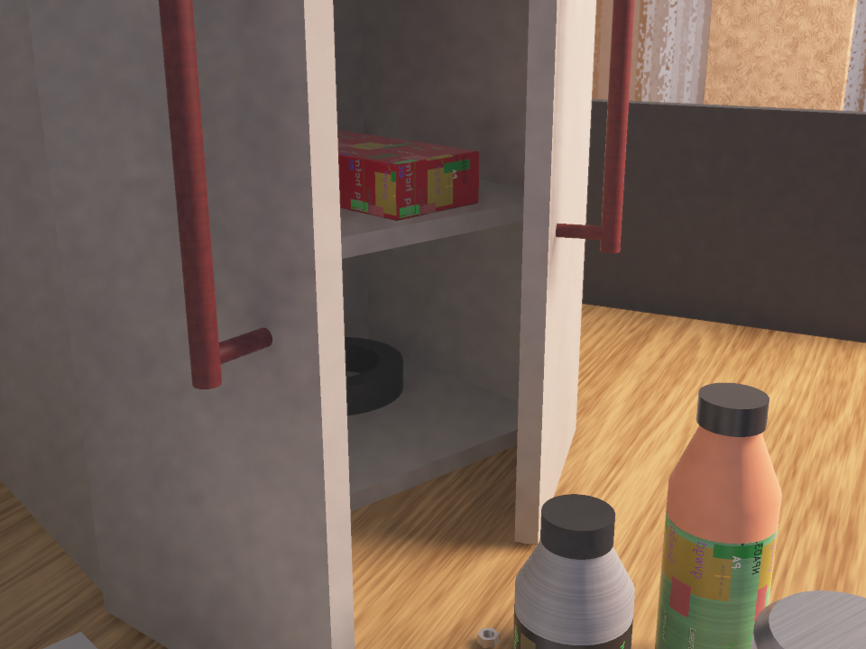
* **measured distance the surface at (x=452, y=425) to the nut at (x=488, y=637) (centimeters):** 23.5
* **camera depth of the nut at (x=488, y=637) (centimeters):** 50.9
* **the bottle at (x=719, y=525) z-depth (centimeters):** 42.9
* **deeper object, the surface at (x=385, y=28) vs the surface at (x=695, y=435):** surface at (x=385, y=28)
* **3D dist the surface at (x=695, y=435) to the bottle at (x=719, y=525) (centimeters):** 4.1
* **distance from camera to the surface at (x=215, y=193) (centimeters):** 38.4
